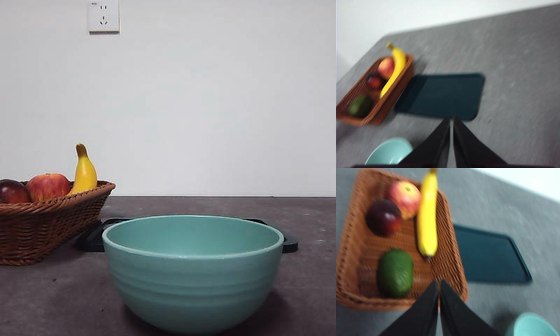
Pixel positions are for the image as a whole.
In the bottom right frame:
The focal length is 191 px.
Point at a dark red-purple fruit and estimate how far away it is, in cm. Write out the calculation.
Location: (384, 217)
Endpoints: (370, 206), (396, 229)
Span in pixels = sqrt((396 - 370)^2 + (229 - 206)^2) = 35 px
Physical span ≈ 5.9 cm
Depth = focal length * physical span / span in pixels = 191 * 5.9 / 35 = 32.2 cm
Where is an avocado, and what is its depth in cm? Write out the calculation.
Location: (395, 272)
Endpoints: (377, 272), (414, 272)
Span in pixels = 414 - 377 = 37 px
Physical span ≈ 5.5 cm
Depth = focal length * physical span / span in pixels = 191 * 5.5 / 37 = 28.4 cm
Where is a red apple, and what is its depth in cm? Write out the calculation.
Location: (404, 198)
Endpoints: (395, 182), (416, 212)
Span in pixels = sqrt((416 - 395)^2 + (212 - 182)^2) = 37 px
Physical span ≈ 7.1 cm
Depth = focal length * physical span / span in pixels = 191 * 7.1 / 37 = 36.7 cm
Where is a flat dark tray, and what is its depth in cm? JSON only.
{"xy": [491, 260], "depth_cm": 48.2}
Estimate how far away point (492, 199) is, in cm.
69.4
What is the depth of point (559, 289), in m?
0.54
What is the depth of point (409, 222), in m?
0.42
